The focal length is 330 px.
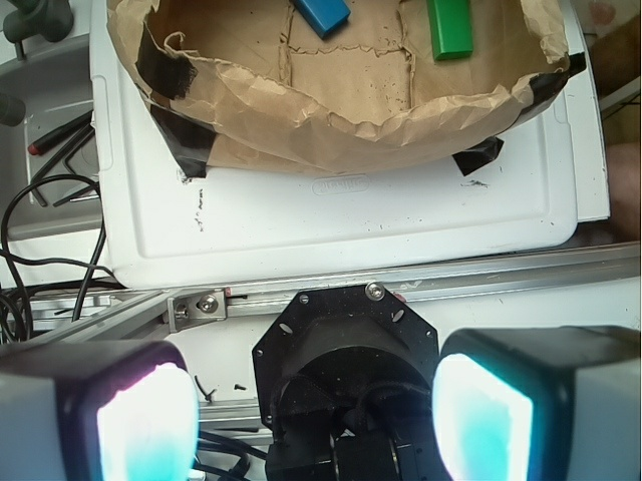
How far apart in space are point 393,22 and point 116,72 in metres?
0.263

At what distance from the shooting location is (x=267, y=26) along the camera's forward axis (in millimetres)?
288

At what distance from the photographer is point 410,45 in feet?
0.934

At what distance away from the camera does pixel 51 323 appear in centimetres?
31.7

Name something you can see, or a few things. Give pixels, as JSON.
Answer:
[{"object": "white tray", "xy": [341, 214]}, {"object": "blue block", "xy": [323, 13]}]

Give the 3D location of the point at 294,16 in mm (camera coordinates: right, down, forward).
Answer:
(-10, -207, 288)

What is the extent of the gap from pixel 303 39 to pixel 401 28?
0.293 feet

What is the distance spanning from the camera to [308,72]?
0.944ft

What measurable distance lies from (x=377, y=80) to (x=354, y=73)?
21 mm

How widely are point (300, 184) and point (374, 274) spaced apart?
103 millimetres

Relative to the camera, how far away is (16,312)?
316 mm

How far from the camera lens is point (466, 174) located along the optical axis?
294mm

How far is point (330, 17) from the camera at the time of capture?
0.276m

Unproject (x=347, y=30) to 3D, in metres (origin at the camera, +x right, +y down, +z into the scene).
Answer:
(0.038, -0.193, 0.288)

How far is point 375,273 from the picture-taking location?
295 mm
